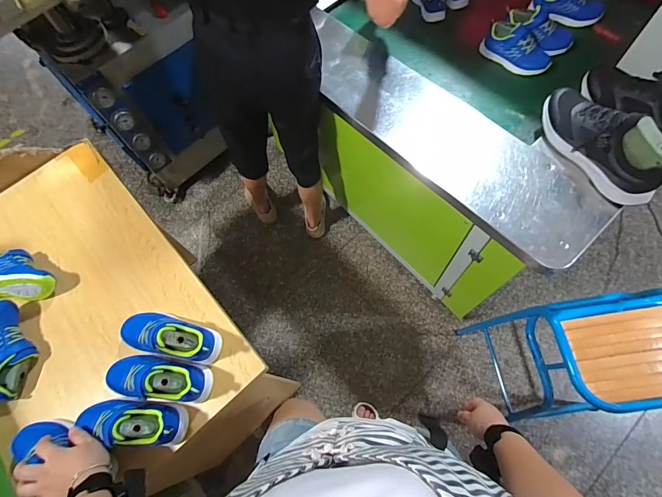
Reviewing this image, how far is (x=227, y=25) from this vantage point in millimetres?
830

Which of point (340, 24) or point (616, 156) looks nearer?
point (616, 156)

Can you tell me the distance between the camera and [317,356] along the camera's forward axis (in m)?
1.421

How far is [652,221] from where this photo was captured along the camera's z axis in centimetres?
150.7

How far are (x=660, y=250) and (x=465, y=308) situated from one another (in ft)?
2.920

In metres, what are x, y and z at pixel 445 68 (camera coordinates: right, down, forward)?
(0.351, -0.551, 1.081)

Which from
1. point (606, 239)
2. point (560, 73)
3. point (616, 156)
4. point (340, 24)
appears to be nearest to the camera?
point (616, 156)

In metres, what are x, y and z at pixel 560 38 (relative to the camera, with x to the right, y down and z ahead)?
(0.660, -0.603, 1.015)

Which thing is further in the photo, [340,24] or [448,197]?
[340,24]

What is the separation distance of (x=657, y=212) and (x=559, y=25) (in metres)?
1.013

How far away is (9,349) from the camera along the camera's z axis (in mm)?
694

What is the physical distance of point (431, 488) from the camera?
0.861ft

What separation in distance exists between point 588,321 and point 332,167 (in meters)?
1.033

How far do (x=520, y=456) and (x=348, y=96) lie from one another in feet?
2.969

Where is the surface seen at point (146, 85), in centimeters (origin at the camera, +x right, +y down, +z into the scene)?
(-66.5, -58.9, 127.4)

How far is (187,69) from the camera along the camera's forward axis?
1.331 meters

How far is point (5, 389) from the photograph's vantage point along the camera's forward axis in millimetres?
677

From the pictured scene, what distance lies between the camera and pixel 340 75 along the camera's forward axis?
1.013 m

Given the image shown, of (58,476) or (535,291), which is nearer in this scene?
(58,476)

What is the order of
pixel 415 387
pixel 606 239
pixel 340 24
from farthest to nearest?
pixel 606 239 > pixel 415 387 > pixel 340 24

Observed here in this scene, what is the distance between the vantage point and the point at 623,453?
1226mm

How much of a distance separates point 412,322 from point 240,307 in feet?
2.400

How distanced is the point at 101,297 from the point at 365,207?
3.191ft
